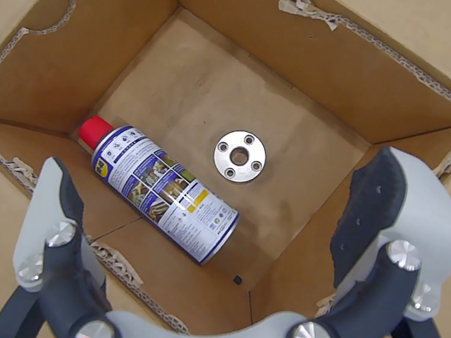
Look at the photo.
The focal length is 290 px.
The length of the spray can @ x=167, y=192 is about 0.19m.
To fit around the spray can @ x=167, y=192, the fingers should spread 0.06m.
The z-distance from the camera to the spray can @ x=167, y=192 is 0.28m.
